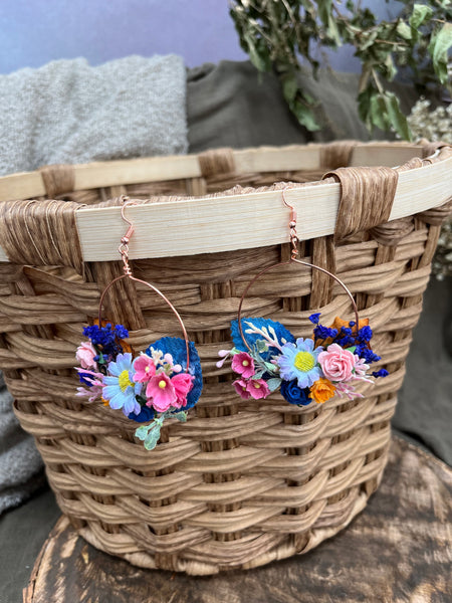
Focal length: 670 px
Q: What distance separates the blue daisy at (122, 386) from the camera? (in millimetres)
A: 224 mm.
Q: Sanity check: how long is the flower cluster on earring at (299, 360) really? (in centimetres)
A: 5.5 cm.
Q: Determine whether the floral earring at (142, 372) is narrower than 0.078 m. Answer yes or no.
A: Yes.
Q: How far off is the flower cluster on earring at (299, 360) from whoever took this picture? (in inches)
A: 8.9 in.
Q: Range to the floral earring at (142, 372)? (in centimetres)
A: 21.8 cm.
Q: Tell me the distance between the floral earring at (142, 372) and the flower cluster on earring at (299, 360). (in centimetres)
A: 5.3 cm.
